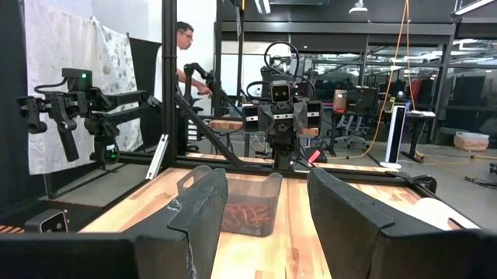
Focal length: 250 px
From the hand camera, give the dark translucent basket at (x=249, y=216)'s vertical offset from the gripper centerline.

In the gripper's own frame, the dark translucent basket's up/down displacement from the approach line is 0.232 m down.

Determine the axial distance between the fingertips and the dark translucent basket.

The approach-axis offset between the TCP and the dark translucent basket is 0.274 m.

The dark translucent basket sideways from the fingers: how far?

Taken left-right from the claw, the dark translucent basket is located 0.008 m to the left.

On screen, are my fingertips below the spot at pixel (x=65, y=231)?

No.

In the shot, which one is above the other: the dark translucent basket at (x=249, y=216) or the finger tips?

The finger tips appear above the dark translucent basket at (x=249, y=216) in the shot.

